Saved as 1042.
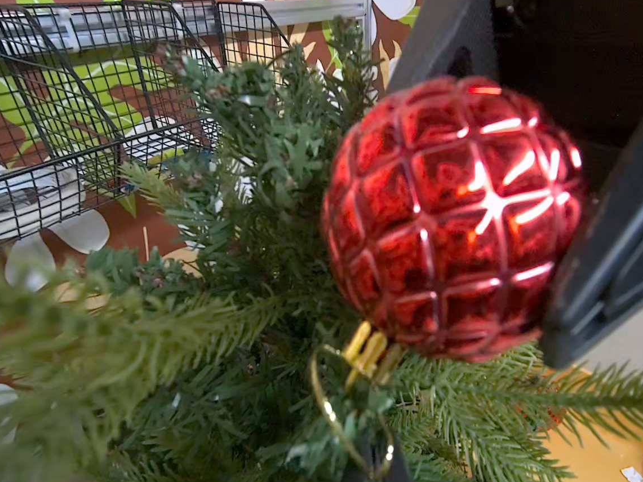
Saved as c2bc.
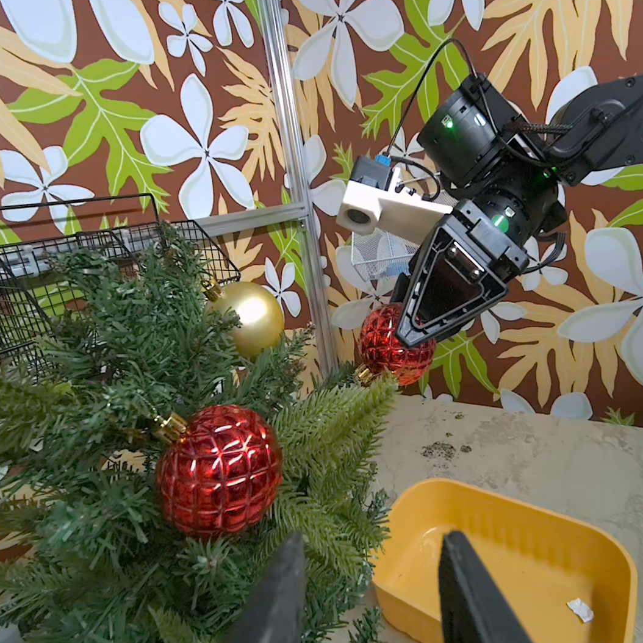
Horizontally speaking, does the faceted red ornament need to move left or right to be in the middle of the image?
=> Right.
